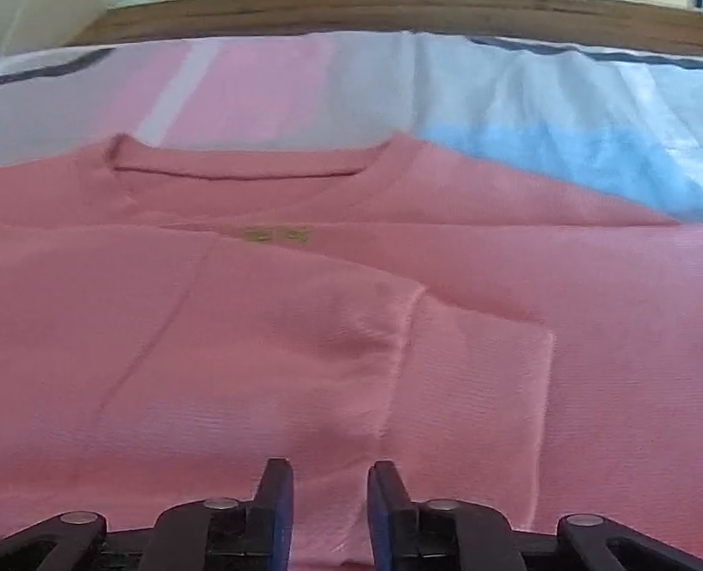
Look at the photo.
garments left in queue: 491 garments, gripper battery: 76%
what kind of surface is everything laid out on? It's on a pink, grey, white and blue patterned cloth, probably a bedsheet.
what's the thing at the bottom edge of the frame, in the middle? black two-fingered gripper
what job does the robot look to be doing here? It looks like it's folding a pink long-sleeved top.
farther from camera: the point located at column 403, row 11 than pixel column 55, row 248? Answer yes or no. Yes.
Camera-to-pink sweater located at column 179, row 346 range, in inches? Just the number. 9.1
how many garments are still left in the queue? There are 491 garments left in the queue.
